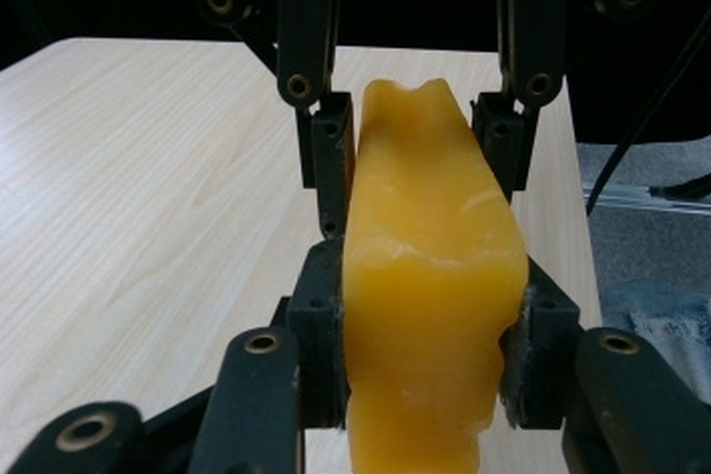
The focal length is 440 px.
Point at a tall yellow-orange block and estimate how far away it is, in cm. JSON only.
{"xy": [434, 260], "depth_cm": 7.1}
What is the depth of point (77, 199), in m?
0.309
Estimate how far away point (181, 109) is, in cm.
40.0
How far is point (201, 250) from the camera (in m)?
0.268
